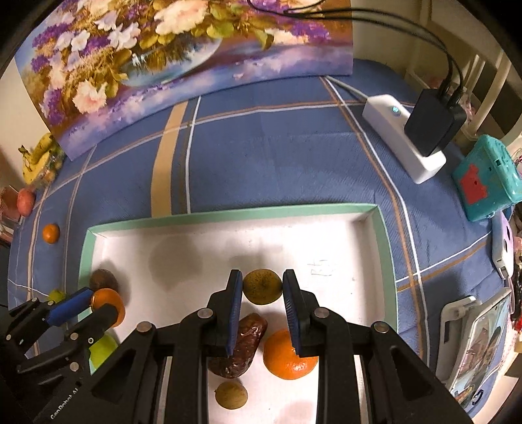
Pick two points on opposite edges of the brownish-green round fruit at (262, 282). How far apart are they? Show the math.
True size ≈ 2.3 cm
Edge pixels: (262, 268), (262, 305)
Size in pixels = 305 − 268 = 37 px
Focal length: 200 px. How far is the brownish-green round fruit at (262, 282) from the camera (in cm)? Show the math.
Depth = focal length × true size / size in pixels = 200 × 2.3 / 37 = 12.4 cm
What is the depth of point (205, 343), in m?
0.064
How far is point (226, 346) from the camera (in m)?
0.064
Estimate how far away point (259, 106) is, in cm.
22.3
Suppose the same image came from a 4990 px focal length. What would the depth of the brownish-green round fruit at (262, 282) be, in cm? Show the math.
Depth = focal length × true size / size in pixels = 4990 × 2.3 / 37 = 310.2 cm
